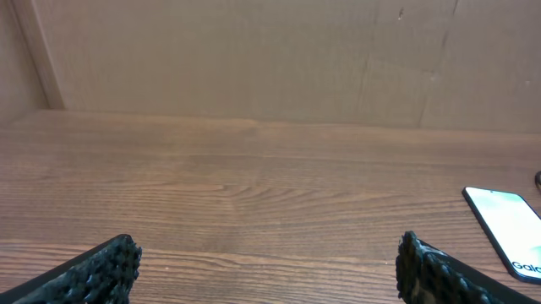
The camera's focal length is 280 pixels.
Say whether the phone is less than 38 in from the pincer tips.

yes

